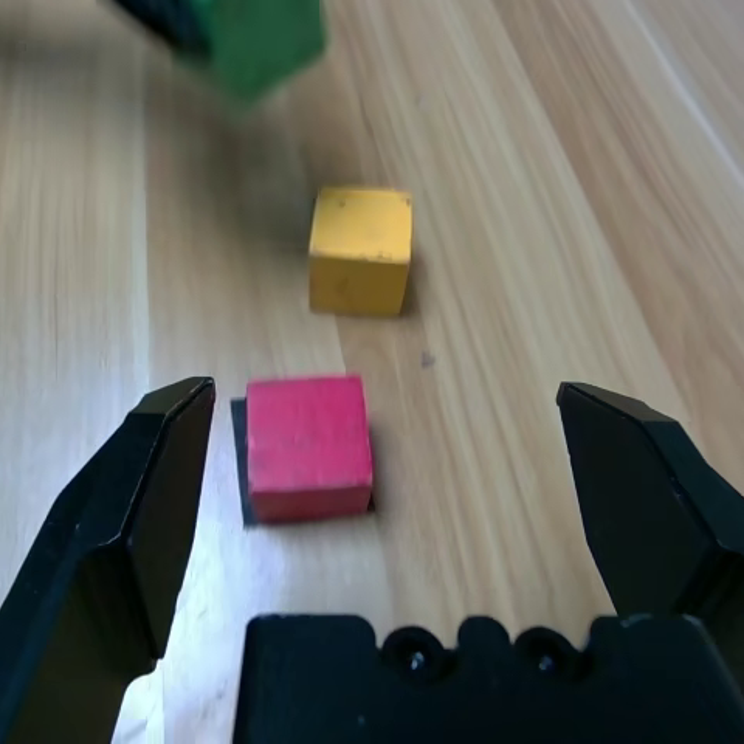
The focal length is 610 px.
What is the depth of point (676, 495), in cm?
8.8
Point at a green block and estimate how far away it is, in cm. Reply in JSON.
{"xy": [262, 39], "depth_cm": 18.7}
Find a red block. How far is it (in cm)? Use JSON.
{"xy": [307, 425], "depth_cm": 20.4}
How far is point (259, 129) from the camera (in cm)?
31.7
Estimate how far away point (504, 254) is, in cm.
28.2
